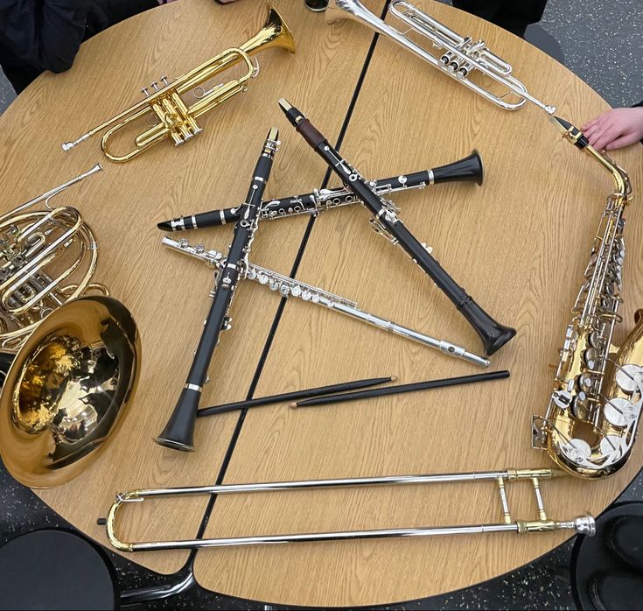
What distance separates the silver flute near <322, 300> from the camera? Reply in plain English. Its depth is about 170 centimetres.
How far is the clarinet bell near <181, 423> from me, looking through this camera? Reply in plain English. Around 160 centimetres.
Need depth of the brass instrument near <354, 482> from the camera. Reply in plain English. Estimated at 158 centimetres.
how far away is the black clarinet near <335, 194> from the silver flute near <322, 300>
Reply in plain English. Roughly 22 centimetres in a straight line.
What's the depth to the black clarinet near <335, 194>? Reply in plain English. 176 centimetres.
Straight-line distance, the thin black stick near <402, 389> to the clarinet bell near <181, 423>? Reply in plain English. roughly 41 centimetres
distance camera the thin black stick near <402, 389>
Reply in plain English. Estimated at 164 centimetres.
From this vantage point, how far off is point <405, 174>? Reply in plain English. Maybe 179 centimetres.
